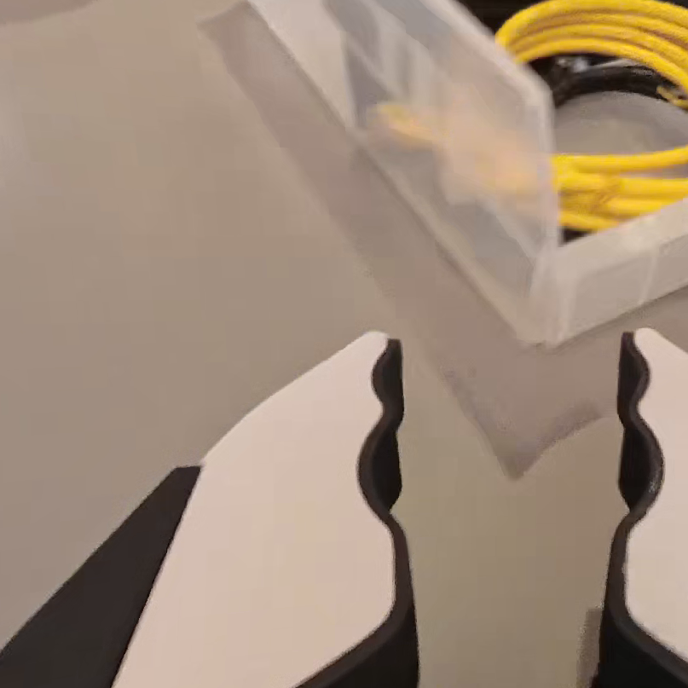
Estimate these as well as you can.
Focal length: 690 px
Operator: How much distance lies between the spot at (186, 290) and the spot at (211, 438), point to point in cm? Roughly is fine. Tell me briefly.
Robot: 6 cm or so.
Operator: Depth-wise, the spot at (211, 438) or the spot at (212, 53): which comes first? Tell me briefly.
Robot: Should be the spot at (211, 438).
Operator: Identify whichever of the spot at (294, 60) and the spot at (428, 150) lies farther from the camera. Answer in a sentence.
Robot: The spot at (294, 60) is further.
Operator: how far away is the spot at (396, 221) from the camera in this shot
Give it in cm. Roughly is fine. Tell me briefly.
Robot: Close to 28 cm.
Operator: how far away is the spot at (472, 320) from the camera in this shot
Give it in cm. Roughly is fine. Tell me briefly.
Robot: 24 cm.
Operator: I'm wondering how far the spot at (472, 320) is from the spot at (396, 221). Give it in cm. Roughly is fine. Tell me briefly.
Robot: Estimated: 6 cm.
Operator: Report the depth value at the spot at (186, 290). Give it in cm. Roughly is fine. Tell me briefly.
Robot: 26 cm or so.
